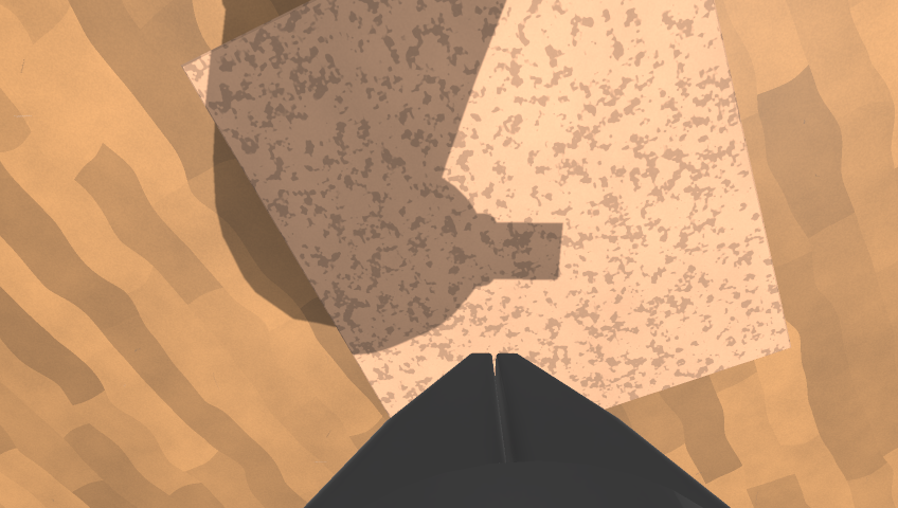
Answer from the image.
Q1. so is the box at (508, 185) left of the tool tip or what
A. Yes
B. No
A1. B

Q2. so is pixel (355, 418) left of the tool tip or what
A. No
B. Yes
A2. B

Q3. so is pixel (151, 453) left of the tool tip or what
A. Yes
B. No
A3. A

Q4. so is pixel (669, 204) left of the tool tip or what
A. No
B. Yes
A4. A

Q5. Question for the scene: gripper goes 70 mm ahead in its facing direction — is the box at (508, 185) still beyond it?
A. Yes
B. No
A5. A

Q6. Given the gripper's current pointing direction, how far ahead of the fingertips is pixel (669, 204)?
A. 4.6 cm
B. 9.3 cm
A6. B

